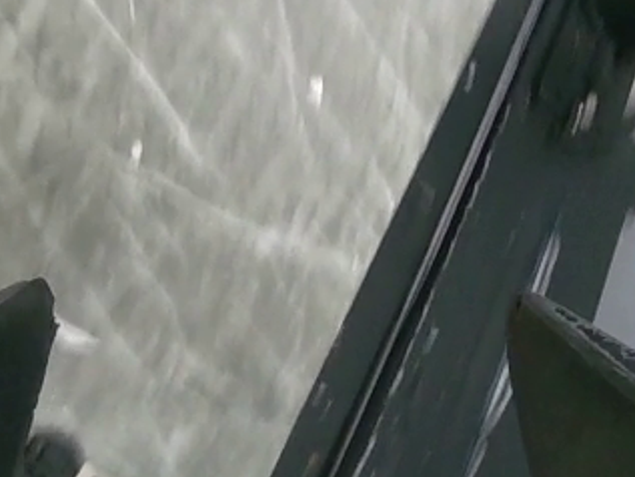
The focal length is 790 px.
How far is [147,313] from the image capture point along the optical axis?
353 millimetres

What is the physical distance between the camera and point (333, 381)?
39.7cm

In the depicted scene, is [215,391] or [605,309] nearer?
[215,391]

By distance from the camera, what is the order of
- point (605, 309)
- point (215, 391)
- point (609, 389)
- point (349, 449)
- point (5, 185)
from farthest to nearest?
point (605, 309) → point (349, 449) → point (215, 391) → point (5, 185) → point (609, 389)

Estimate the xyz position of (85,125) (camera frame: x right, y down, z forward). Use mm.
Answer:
(-105, -51, 350)

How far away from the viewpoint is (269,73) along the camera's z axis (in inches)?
15.81

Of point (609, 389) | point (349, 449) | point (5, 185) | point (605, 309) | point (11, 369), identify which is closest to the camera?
point (609, 389)

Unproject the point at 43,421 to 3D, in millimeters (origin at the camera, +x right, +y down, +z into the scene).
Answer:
(-113, 76, 325)

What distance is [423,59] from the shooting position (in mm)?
454

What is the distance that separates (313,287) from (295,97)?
0.099 metres

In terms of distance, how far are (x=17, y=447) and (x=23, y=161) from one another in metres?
0.225

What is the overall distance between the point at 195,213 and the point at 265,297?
53 mm

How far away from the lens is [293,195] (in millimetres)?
398

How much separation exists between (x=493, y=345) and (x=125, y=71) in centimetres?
24.9

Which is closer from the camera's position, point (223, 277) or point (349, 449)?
point (223, 277)

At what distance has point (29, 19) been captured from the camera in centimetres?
34.4

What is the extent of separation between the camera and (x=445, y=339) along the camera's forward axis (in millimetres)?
431

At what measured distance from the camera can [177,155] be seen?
370 millimetres

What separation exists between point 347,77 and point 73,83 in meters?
0.149

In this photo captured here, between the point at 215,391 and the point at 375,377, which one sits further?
the point at 375,377

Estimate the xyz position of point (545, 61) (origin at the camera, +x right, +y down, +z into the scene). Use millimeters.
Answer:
(146, -113, 497)

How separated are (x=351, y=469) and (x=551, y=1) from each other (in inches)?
13.00

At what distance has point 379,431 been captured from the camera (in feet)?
1.320
